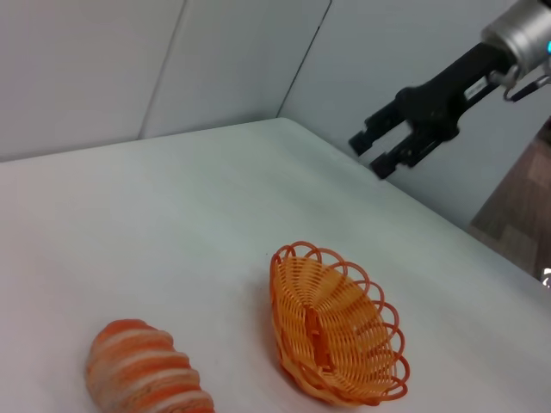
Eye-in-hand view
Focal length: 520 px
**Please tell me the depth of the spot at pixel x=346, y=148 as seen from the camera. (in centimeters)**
Approximately 98.8 cm

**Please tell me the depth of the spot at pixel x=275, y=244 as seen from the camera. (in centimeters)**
Approximately 60.8 cm

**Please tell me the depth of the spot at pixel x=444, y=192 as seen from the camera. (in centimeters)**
Approximately 90.8 cm

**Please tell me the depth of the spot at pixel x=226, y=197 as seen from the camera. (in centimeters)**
Approximately 65.2 cm

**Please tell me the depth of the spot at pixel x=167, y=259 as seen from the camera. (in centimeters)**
Approximately 50.3 cm

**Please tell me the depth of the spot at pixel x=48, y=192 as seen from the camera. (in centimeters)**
Approximately 51.1 cm

